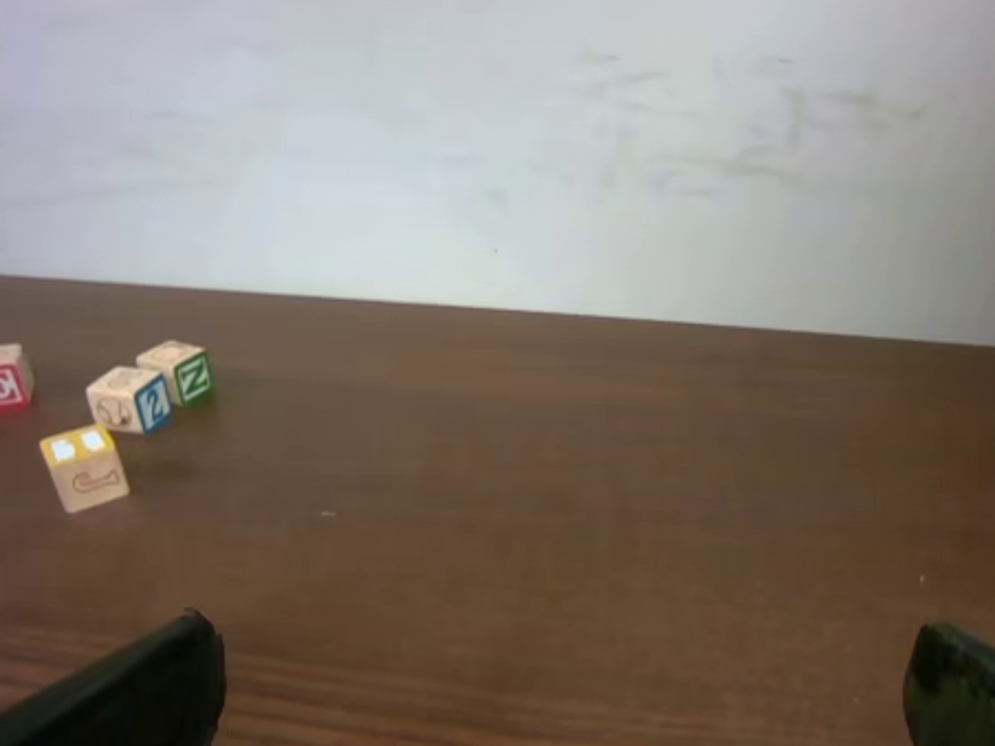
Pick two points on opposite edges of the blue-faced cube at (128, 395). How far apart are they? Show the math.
Actual size ≈ 3.9 cm
Opposite edges: (128, 368), (128, 432)
Apparent size = 432 − 368 = 64 px
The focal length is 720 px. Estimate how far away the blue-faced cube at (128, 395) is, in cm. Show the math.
Distance = focal length × actual size ÷ apparent size = 720 × 3.9 ÷ 64 = 43.9 cm
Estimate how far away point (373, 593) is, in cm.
32.8
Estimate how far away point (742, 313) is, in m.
0.623
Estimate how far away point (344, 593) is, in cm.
32.7
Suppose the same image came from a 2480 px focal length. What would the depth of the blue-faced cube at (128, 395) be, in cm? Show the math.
Distance = focal length × actual size ÷ apparent size = 2480 × 3.9 ÷ 64 = 151.1 cm
